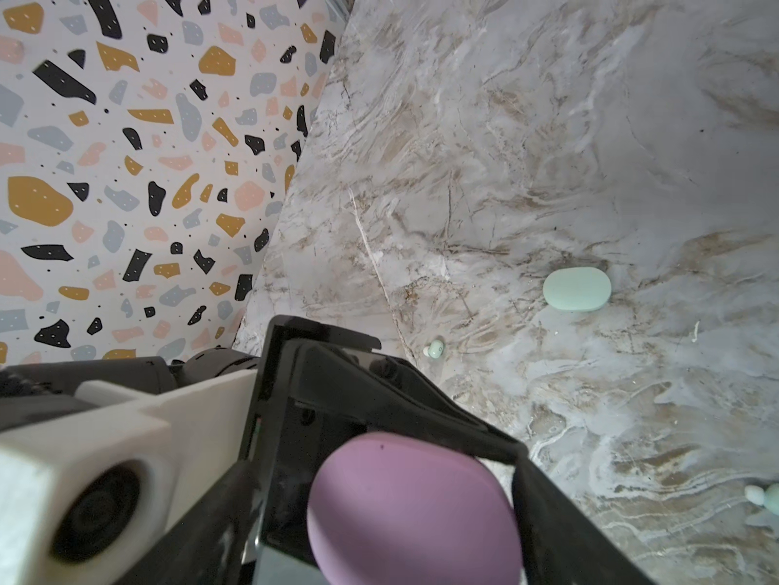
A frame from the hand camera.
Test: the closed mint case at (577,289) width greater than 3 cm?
yes
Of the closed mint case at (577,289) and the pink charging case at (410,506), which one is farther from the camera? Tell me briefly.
the closed mint case
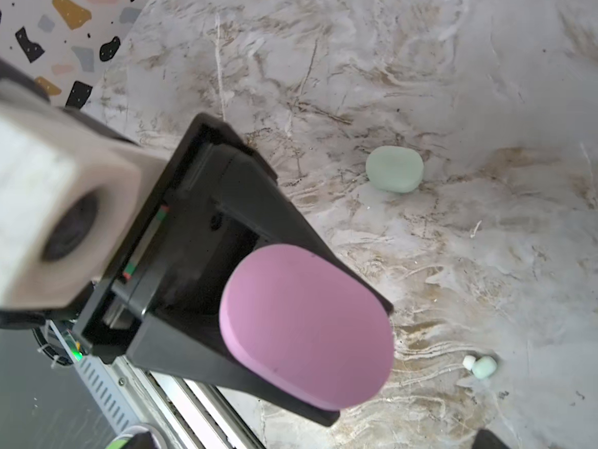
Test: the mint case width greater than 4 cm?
yes
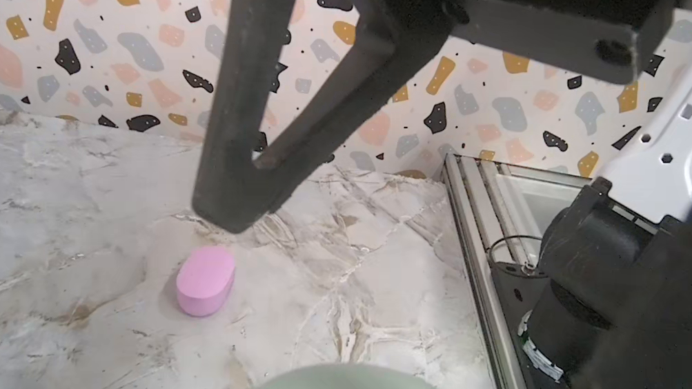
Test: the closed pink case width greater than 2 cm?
yes
